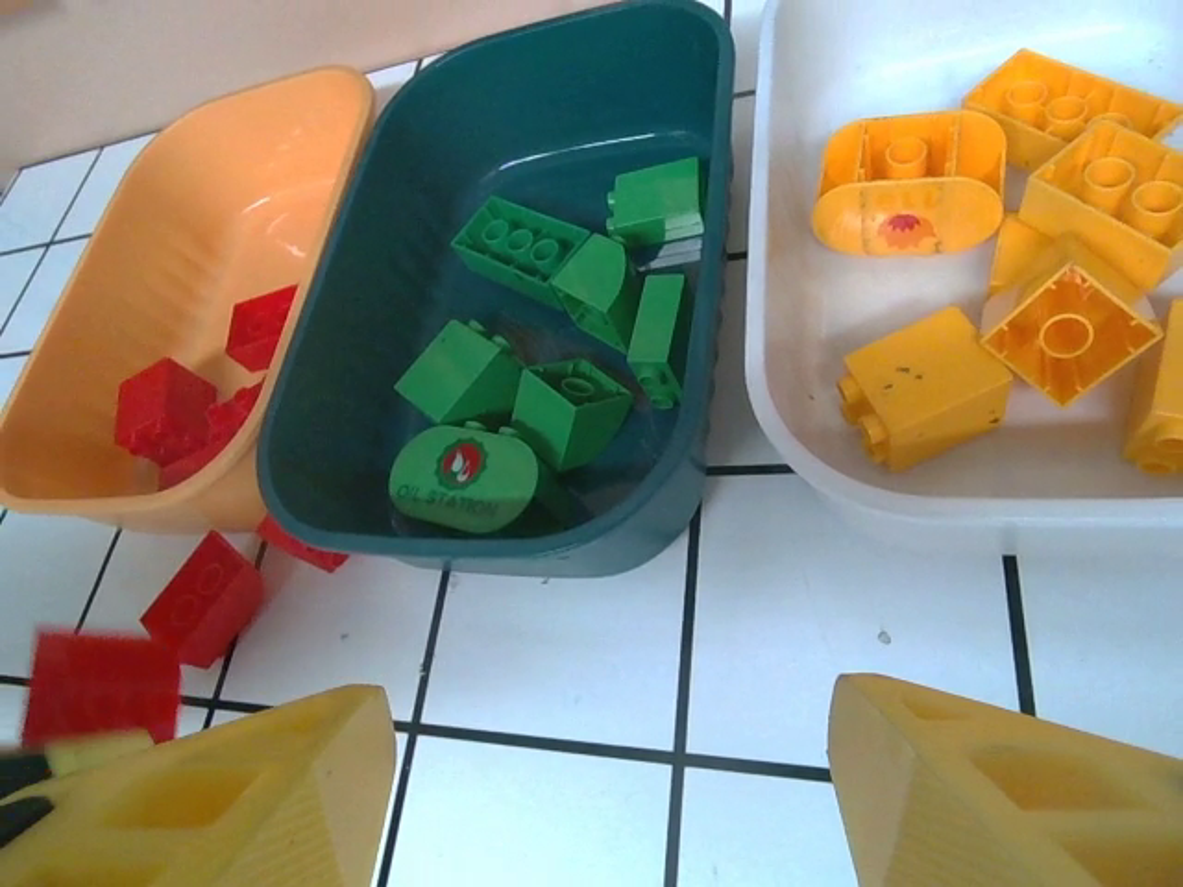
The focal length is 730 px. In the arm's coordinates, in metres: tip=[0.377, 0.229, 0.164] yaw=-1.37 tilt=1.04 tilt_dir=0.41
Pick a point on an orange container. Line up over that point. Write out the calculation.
Orange container: pixel (222, 204)
Going straight down, the gripper lands at: (780, 811)
Error right in the image ~ -0.275 m
Error up in the image ~ 0.330 m
Image right, in the arm's axes = (cos(yaw), sin(yaw)) = (cos(-1.37), sin(-1.37)) = (0.199, -0.980)
Image up, in the arm's axes = (-sin(yaw), cos(yaw)) = (0.980, 0.199)
Move = error right * image right + error up * image up = -0.275 * (0.199, -0.980) + 0.330 * (0.980, 0.199) = (0.269, 0.335) m
New position = tip + move = (0.377, 0.229) + (0.269, 0.335) = (0.646, 0.564) m
Length of the move = sqrt(0.269**2 + 0.335**2) = 0.430 m
Lined up before moving (within 0.02 m)? 0.430 >= 0.02, so no
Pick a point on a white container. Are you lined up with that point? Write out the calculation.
White container: pixel (888, 56)
Going straight down, the gripper lands at: (780, 811)
Error right in the image ~ 0.089 m
Error up in the image ~ 0.282 m
Image right, in the arm's axes = (cos(yaw), sin(yaw)) = (cos(-1.37), sin(-1.37)) = (0.199, -0.980)
Image up, in the arm's axes = (-sin(yaw), cos(yaw)) = (0.980, 0.199)
Move = error right * image right + error up * image up = 0.089 * (0.199, -0.980) + 0.282 * (0.980, 0.199) = (0.294, -0.031) m
New position = tip + move = (0.377, 0.229) + (0.294, -0.031) = (0.671, 0.198) m
Length of the move = sqrt(0.294**2 + (-0.031)**2) = 0.296 m
Lined up (within 0.02 m)? 0.296 >= 0.02, so no
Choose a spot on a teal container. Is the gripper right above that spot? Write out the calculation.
Teal container: pixel (536, 111)
Going straight down, the gripper lands at: (780, 811)
Error right in the image ~ -0.067 m
Error up in the image ~ 0.302 m
Image right, in the arm's axes = (cos(yaw), sin(yaw)) = (cos(-1.37), sin(-1.37)) = (0.199, -0.980)
Image up, in the arm's axes = (-sin(yaw), cos(yaw)) = (0.980, 0.199)
Move = error right * image right + error up * image up = -0.067 * (0.199, -0.980) + 0.302 * (0.980, 0.199) = (0.283, 0.126) m
New position = tip + move = (0.377, 0.229) + (0.283, 0.126) = (0.660, 0.355) m
Length of the move = sqrt(0.283**2 + 0.126**2) = 0.310 m
Lined up (within 0.02 m)? 0.310 >= 0.02, so no
